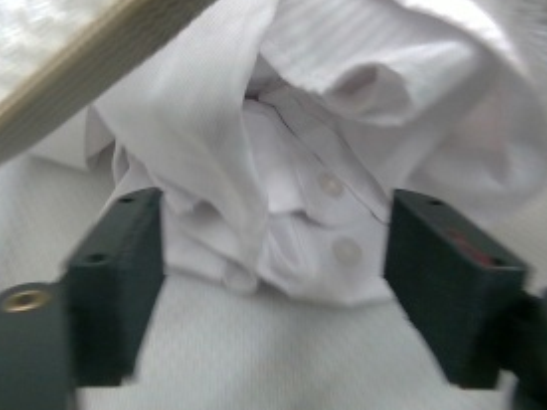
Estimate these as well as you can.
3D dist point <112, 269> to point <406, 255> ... 5.7 centimetres
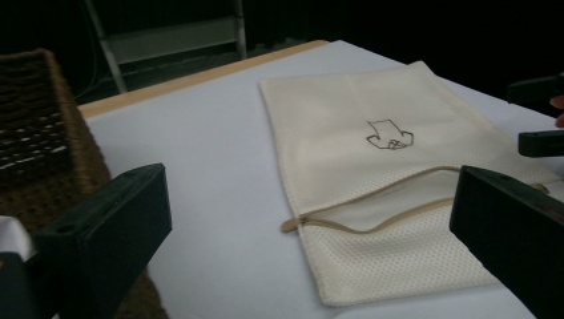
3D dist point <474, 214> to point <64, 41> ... 176.9 centimetres
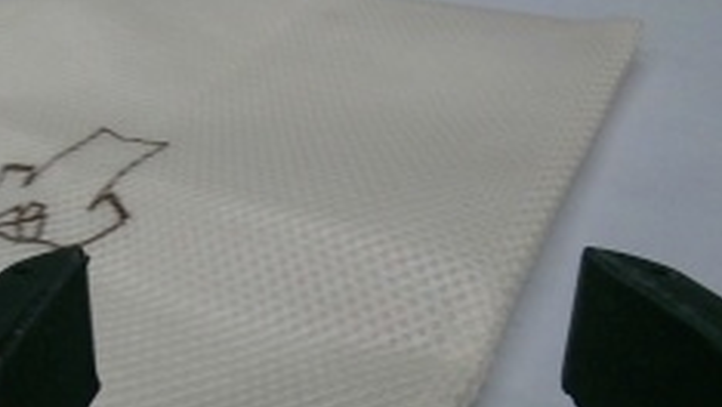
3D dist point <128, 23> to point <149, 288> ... 17.8 centimetres
